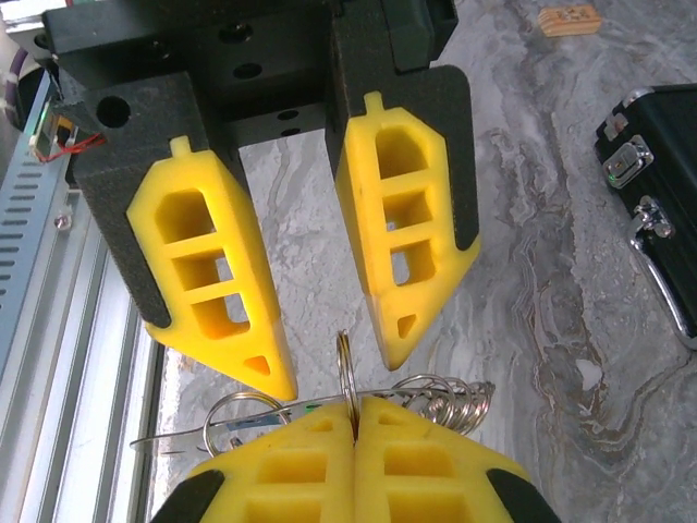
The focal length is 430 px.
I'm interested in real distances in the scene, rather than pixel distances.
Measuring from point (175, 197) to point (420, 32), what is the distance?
0.059 meters

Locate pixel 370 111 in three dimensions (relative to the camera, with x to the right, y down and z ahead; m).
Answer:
(0.004, -0.030, 0.086)

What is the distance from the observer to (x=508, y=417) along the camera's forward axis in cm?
28.0

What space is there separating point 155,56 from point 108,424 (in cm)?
25.1

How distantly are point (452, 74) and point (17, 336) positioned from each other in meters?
0.318

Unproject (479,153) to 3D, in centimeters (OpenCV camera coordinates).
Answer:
(11.6, -9.7, 37.8)

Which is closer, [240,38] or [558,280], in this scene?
[240,38]

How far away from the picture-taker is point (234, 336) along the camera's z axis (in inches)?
3.73

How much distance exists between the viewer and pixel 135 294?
0.089 m

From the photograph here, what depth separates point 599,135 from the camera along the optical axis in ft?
1.213

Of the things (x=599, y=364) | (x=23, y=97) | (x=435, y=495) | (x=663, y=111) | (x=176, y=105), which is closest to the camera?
(x=435, y=495)

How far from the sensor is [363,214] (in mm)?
92

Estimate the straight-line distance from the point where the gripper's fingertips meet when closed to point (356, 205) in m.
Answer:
0.048

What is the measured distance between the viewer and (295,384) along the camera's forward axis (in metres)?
0.108

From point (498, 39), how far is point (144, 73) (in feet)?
1.510

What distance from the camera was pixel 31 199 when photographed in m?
0.321

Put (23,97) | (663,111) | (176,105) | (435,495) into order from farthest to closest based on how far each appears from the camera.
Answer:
(23,97) → (663,111) → (176,105) → (435,495)

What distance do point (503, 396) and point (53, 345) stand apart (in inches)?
11.83

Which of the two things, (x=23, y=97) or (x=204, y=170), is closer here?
(x=204, y=170)

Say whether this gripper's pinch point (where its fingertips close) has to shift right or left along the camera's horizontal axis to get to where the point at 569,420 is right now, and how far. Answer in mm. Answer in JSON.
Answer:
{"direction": "right", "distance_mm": 146}

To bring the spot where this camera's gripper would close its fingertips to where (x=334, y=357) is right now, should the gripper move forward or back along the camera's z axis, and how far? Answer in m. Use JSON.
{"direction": "forward", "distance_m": 0.195}

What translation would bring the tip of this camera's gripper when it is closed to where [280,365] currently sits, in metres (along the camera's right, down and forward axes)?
(-0.017, -0.011, 0.005)

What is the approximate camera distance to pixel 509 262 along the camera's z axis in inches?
13.06

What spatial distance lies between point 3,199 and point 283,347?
33.3 centimetres

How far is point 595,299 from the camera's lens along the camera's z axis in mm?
324

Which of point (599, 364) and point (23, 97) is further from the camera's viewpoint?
point (23, 97)

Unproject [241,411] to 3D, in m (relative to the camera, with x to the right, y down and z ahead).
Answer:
(-0.069, 0.095, 0.268)
